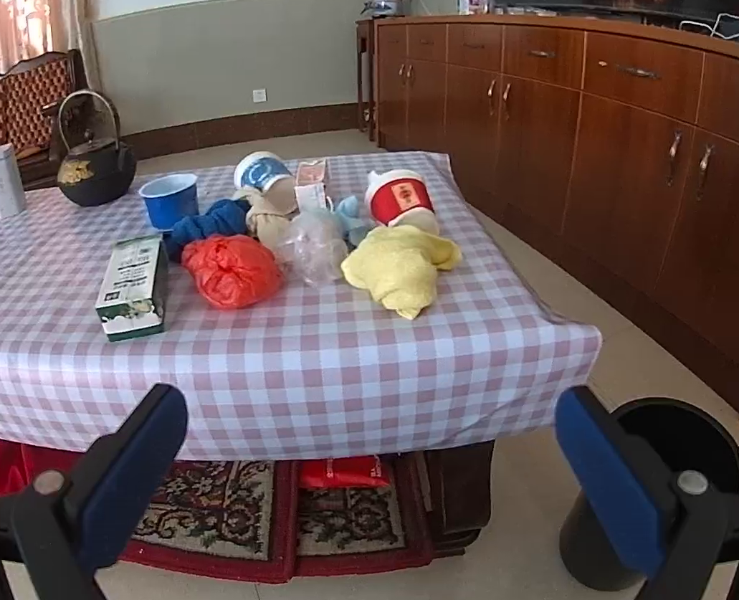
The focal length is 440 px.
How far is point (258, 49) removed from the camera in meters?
2.383

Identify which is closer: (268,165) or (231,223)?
(231,223)

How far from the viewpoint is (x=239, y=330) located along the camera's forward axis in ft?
1.131

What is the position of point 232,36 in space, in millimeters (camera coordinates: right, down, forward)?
(-861, -1624, 2282)

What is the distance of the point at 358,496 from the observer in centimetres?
59.0

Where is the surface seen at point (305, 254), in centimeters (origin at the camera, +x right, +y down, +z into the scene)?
(-5.5, -3.9, 37.6)

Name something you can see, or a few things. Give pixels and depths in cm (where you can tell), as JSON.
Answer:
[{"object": "clear crumpled bag", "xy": [317, 248]}, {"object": "blue cup", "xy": [170, 198], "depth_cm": 49.7}, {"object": "red paper cup", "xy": [401, 198], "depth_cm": 43.2}, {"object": "white-and-blue cup", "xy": [264, 178], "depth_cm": 51.5}, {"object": "low table", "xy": [21, 340], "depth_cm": 32.1}, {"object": "blue cloth", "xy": [208, 223], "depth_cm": 43.7}]

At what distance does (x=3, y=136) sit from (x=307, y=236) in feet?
9.163

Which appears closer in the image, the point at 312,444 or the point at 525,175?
the point at 312,444

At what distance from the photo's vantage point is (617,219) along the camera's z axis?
39.97 inches

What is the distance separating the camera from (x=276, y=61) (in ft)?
8.076

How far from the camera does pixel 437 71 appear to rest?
165.5 cm

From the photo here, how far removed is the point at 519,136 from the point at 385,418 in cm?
124.4

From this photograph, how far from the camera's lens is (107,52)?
6.731 ft

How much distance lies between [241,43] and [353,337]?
8.806 ft

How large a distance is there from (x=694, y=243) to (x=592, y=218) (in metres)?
0.346

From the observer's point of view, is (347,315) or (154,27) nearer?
(347,315)

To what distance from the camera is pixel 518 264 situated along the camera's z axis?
1.315 metres
